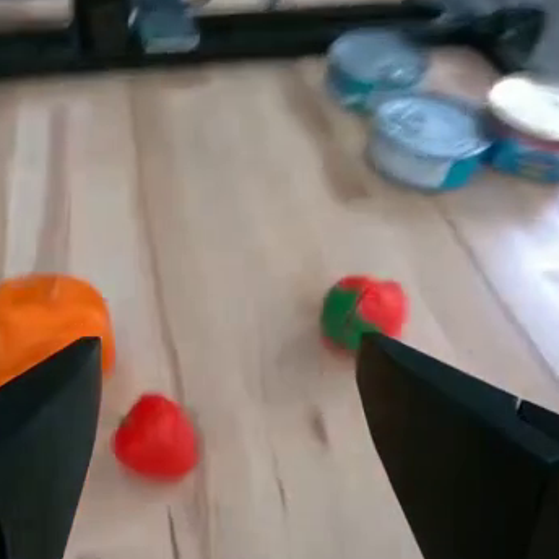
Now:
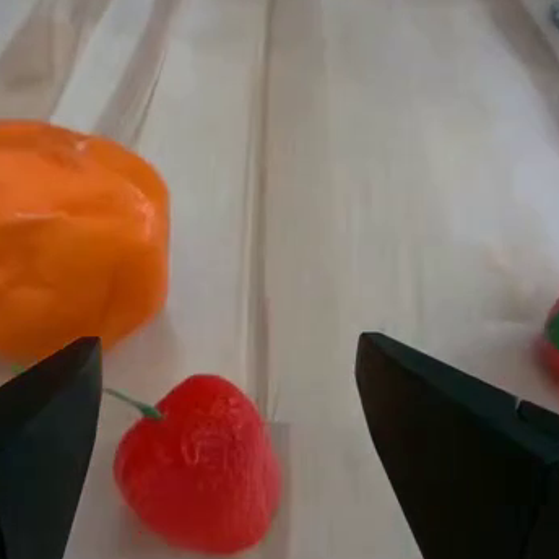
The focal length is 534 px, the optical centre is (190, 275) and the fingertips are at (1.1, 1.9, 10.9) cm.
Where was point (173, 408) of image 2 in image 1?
[135, 415]
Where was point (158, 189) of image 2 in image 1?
[99, 301]
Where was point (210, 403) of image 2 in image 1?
[154, 408]
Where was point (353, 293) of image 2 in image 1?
[220, 322]
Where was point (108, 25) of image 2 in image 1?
[21, 163]
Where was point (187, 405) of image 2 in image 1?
[142, 412]
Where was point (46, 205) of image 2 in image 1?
[48, 332]
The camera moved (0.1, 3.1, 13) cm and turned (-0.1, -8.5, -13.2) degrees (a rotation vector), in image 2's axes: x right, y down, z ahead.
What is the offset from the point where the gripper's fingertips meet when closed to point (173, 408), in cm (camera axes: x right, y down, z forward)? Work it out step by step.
In image 1: (135, 415)
Lens distortion: small
Corrected for the turn = (135, 415) rotated by (0.1, 8.5, 13.2) degrees = (184, 406)
Shift in x = 184 - 173 = 11 px
Pixels from centre = 184 - 190 = -6 px
Depth = (focal length * move right - pixels from centre * move ahead) / shift = (534 * 0.1 - (-6) * 13) / 11 = (53.4 - (-78)) / 11 = 131.4 / 11 = 11.9 cm
Right of the camera = (x - centre x) * depth / focal length = (173 - 190) * 11.9 / 534 = -0.4 cm
Down from the camera = (y - centre y) * depth / focal length = (408 - 275) * 11.9 / 534 = 3.0 cm
From the fingertips = (right, down, depth) - fingertips = (-0.4, 3.0, 11.9) - (1.1, 1.9, 10.9) = (-1.5, 1.1, 1.0) cm
Between the fingers? maybe
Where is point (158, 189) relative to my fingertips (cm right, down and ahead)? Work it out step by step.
In image 1: (99, 301)
Lens distortion: small
Corrected for the turn = (99, 301) rotated by (0.1, 8.5, 13.2) degrees = (175, 288)
Shift in y = 288 - 189 = 99 px
Pixels from centre = 288 - 275 = 13 px
Depth = (focal length * move down - pixels from centre * move ahead) / shift = (534 * 3.1 - 13 * 13) / 99 = (1655.4 - 169) / 99 = 1486.4 / 99 = 15.0 cm
Right of the camera = (x - centre x) * depth / focal length = (158 - 190) * 15.0 / 534 = -0.9 cm
Down from the camera = (y - centre y) * depth / focal length = (189 - 275) * 15.0 / 534 = -2.4 cm
From the fingertips = (right, down, depth) - fingertips = (-0.9, -2.4, 15.0) - (1.1, 1.9, 10.9) = (-2.0, -4.3, 4.1) cm
Between the fingers? no
